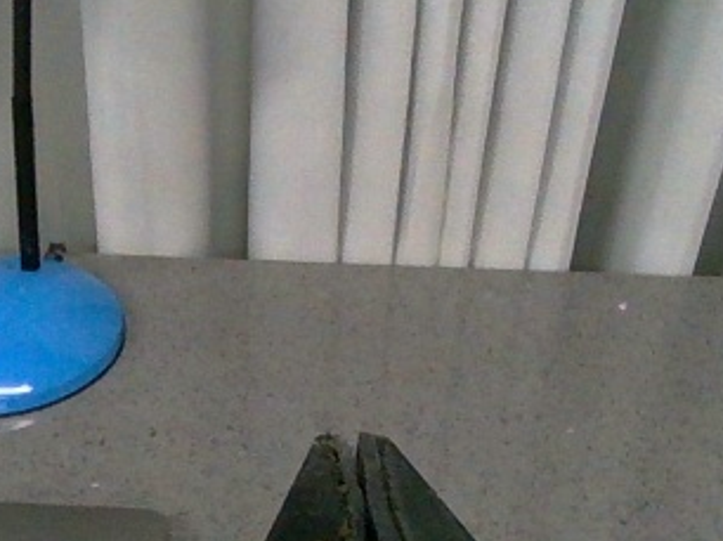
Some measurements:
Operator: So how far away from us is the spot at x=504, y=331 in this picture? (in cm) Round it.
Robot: 58 cm
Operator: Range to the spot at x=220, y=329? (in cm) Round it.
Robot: 56 cm
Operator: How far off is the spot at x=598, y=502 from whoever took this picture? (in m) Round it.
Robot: 0.47 m
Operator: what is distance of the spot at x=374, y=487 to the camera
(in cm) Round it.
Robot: 9 cm
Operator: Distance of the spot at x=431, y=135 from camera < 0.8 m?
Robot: Yes
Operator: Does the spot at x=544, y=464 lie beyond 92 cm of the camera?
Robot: No
